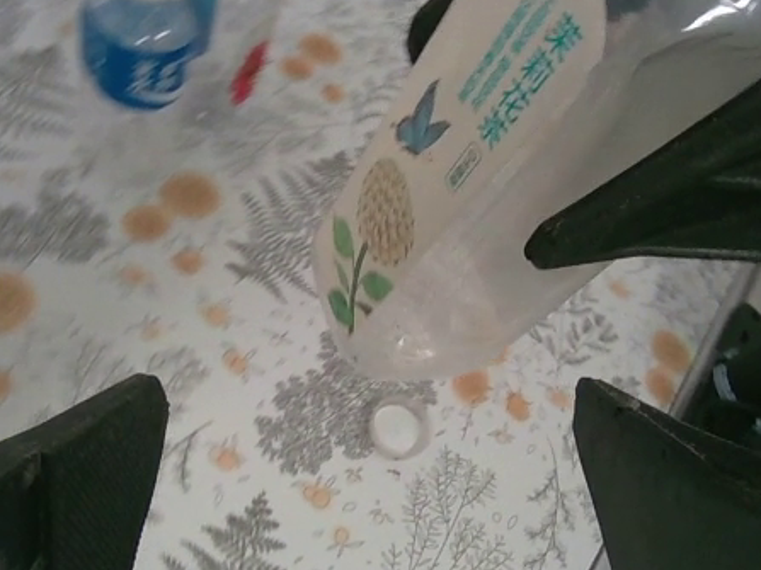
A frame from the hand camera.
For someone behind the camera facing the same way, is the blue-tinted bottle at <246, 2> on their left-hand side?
yes

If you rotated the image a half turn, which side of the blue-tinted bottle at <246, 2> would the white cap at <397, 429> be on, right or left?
left

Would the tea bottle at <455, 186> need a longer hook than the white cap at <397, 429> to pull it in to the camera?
no

